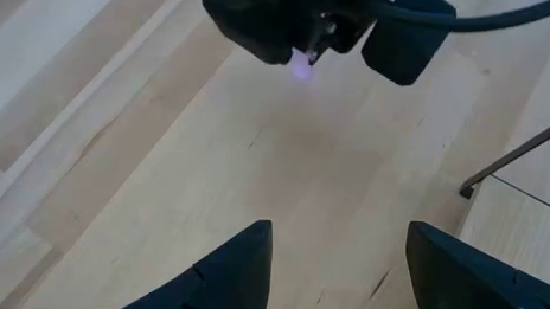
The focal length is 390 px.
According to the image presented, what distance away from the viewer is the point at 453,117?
374mm

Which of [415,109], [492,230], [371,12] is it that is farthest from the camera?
[415,109]

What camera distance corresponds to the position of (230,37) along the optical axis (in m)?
0.213

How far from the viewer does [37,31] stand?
417 millimetres

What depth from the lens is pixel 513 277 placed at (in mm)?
68

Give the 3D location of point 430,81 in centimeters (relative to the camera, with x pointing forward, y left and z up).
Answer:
(38.9, -16.1, 7.6)

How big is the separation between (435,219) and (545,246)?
0.291ft

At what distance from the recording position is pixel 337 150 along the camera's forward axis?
14.35 inches

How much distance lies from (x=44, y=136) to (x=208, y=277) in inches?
14.46

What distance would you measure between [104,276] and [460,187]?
1.075ft

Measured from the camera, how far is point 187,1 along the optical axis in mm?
428

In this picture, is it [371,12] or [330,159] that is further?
[330,159]

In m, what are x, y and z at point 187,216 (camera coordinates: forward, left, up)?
(0.346, 0.077, -0.055)

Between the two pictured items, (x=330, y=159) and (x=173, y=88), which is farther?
(x=173, y=88)

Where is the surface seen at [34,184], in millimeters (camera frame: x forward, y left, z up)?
(359, 215, -27)

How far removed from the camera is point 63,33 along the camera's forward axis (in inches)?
16.36

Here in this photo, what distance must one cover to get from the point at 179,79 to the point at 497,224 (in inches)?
12.53

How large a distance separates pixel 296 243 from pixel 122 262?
5.92 inches

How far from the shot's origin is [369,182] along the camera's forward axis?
0.353 metres

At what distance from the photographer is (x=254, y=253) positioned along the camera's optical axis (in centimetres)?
8.3

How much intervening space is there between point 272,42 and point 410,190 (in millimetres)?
215

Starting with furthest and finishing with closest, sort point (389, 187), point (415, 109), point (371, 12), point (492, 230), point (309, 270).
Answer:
point (415, 109), point (389, 187), point (309, 270), point (492, 230), point (371, 12)
